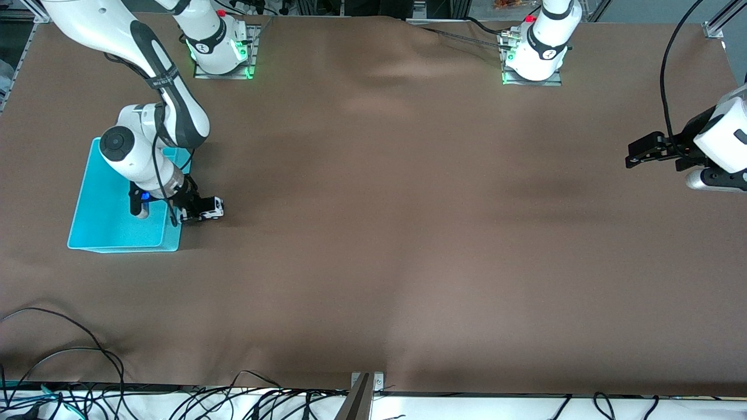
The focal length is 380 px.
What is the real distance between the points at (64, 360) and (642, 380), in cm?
147.4
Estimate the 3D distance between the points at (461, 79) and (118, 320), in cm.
122.9
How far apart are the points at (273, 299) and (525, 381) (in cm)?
68.2
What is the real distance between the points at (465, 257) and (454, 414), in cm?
39.5
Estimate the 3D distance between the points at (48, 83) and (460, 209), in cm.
139.8
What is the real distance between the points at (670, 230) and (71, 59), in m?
1.954
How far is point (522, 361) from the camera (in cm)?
97.4
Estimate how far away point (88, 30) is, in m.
0.649
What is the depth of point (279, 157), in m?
1.159
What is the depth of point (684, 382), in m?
0.961
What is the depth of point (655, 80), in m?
1.251
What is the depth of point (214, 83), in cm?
124.1
